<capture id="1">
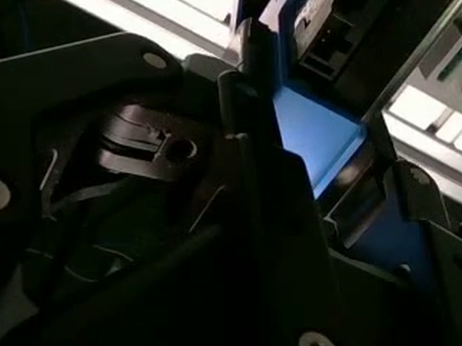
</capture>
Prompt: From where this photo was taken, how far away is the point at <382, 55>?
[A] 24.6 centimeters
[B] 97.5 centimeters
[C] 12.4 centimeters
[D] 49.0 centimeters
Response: [C] 12.4 centimeters

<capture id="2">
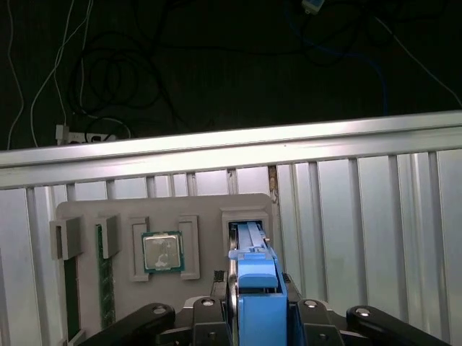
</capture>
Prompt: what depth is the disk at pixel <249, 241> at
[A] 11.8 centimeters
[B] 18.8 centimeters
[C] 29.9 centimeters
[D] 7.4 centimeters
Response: [B] 18.8 centimeters

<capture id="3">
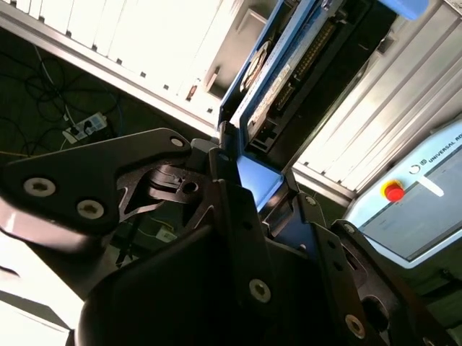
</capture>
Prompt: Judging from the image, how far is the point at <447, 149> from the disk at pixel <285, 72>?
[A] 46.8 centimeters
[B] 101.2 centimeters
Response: [A] 46.8 centimeters

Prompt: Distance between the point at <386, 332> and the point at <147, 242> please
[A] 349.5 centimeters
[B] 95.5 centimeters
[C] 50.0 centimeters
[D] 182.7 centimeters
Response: [D] 182.7 centimeters

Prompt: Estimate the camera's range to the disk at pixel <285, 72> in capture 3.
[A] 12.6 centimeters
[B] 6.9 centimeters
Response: [A] 12.6 centimeters

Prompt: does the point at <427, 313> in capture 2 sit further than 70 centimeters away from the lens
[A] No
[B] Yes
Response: [A] No

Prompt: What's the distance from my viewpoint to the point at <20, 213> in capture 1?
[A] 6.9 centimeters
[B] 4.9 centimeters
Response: [A] 6.9 centimeters

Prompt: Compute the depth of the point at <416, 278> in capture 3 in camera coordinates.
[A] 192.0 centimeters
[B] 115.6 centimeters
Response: [A] 192.0 centimeters

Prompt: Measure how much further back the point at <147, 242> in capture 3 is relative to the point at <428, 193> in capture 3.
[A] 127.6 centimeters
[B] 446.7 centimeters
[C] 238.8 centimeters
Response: [A] 127.6 centimeters

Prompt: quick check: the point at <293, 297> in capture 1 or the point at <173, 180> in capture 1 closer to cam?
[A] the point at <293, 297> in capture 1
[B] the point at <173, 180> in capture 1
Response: [A] the point at <293, 297> in capture 1

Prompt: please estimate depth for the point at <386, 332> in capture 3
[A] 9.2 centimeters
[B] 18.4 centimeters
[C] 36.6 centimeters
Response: [A] 9.2 centimeters

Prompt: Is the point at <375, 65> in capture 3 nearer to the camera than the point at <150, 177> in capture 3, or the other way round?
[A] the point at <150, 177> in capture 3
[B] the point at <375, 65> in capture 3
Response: [A] the point at <150, 177> in capture 3

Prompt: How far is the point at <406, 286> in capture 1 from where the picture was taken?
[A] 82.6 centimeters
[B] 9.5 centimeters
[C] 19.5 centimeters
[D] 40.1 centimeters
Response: [B] 9.5 centimeters

